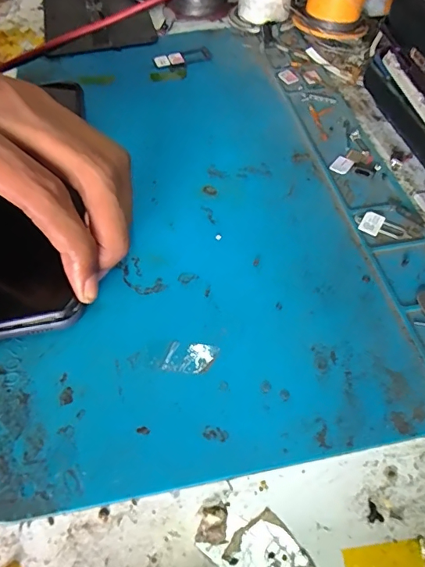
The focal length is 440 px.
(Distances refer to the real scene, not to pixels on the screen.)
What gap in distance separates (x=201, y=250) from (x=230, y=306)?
33 mm

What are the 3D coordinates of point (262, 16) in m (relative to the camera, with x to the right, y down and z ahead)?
(0.036, -0.197, 0.316)

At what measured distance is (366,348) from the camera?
0.551ft

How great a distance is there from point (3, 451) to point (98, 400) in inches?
1.34

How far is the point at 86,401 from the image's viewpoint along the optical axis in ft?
0.513

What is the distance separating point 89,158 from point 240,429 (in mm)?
109

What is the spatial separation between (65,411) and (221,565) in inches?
2.76

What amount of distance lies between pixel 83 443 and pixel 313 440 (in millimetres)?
78

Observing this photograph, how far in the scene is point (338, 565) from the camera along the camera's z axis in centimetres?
13.1

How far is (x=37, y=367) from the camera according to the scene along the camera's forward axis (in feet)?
0.538

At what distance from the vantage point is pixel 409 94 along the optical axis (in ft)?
0.690

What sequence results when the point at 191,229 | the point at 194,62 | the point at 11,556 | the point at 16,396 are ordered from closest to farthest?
the point at 11,556, the point at 16,396, the point at 191,229, the point at 194,62

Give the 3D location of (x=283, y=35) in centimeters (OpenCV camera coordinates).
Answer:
(5.1, -17.8, 30.9)

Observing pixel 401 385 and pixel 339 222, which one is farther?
pixel 339 222

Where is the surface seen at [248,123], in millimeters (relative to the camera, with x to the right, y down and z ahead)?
(21, -94, 254)

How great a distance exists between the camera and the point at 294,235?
20.1cm

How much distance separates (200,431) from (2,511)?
0.215 feet

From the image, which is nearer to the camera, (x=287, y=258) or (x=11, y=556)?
(x=11, y=556)

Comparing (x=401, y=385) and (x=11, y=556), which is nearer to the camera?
(x=11, y=556)

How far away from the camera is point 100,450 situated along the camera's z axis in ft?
0.483

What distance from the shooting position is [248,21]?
1.053 feet

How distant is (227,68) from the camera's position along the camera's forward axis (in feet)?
0.958

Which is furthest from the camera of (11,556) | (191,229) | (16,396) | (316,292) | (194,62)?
(194,62)
